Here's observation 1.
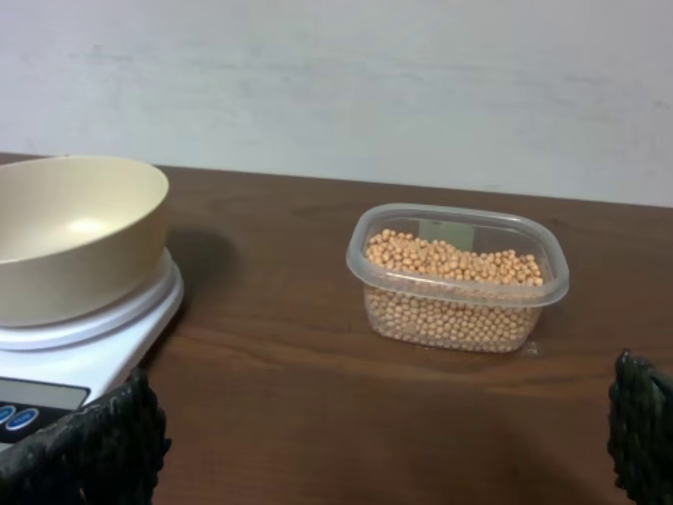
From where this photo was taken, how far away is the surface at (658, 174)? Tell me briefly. Roughly 54.9 centimetres from the viewpoint.
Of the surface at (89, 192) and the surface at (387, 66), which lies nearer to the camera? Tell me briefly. The surface at (89, 192) sits closer.
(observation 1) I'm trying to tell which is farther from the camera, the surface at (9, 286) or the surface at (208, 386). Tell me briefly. The surface at (208, 386) is further away.
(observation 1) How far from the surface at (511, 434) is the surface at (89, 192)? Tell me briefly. It comes to 37.5 centimetres.
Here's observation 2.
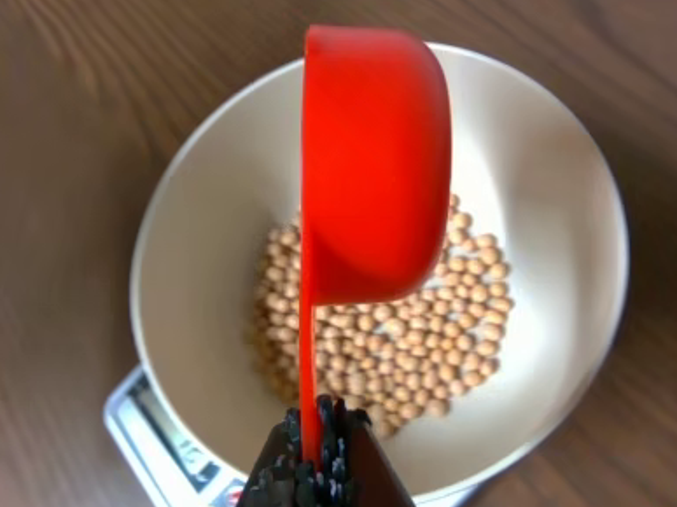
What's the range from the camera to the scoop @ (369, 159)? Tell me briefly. Its depth is about 9.9 centimetres.
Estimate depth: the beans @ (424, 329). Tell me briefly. Close to 23.4 centimetres.
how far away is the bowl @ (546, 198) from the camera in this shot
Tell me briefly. Roughly 20.9 centimetres.
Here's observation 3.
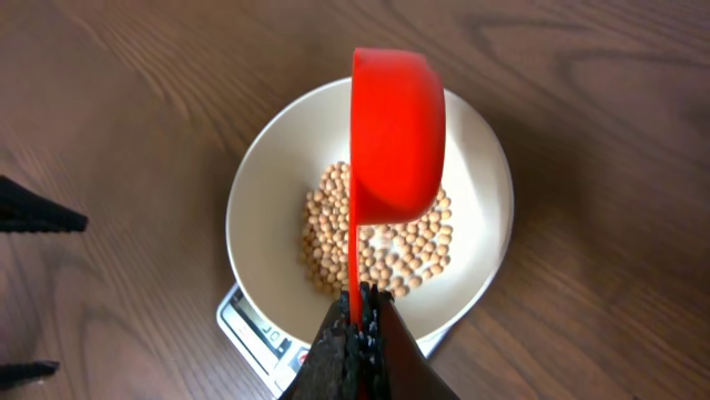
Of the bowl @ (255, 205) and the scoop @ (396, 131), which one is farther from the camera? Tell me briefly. The more distant is the bowl.
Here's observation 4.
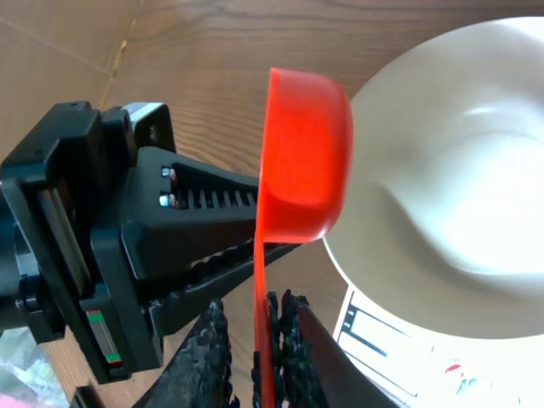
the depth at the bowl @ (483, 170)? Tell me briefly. The depth is 24.7 centimetres.
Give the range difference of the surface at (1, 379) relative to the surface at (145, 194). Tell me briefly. 72.1 centimetres.
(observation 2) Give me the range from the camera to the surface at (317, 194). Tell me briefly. The camera is 9.9 centimetres from the surface at (317, 194).
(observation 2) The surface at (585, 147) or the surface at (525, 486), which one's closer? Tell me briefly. The surface at (585, 147).
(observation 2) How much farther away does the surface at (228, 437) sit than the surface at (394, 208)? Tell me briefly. 8.8 centimetres more distance.
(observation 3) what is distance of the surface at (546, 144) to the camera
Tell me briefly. About 28.6 centimetres from the camera.
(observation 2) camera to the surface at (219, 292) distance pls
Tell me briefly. The depth is 24.3 centimetres.
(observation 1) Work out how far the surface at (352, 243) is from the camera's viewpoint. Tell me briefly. It's about 33.7 centimetres away.
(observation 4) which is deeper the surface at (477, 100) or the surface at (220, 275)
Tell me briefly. The surface at (477, 100) is deeper.
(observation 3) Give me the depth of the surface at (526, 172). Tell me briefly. That's 28.3 centimetres.
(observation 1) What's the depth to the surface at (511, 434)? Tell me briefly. Looks like 27.7 centimetres.
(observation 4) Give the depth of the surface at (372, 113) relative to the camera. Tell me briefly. The camera is 25.1 centimetres from the surface at (372, 113).
